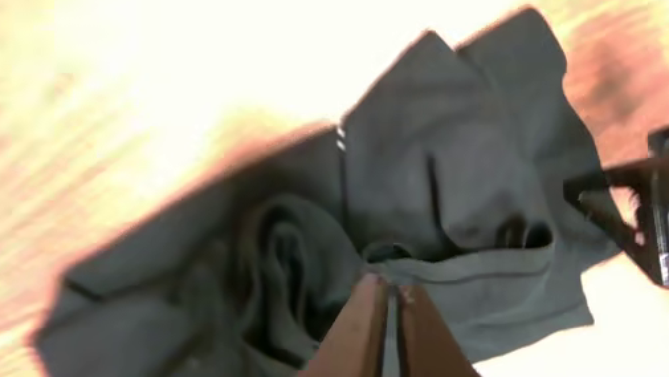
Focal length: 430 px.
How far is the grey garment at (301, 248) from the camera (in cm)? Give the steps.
True size ≈ 41.0 cm
Endpoints: (37, 338), (594, 149)
Size in pixels = √((594 - 37)² + (338 - 149)²) = 588 px
Distance = focal length · true size / size in pixels = 430 · 41.0 / 588 = 30.0 cm
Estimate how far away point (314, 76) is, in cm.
29.3
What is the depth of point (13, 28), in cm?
25.7
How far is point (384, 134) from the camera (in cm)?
30.3
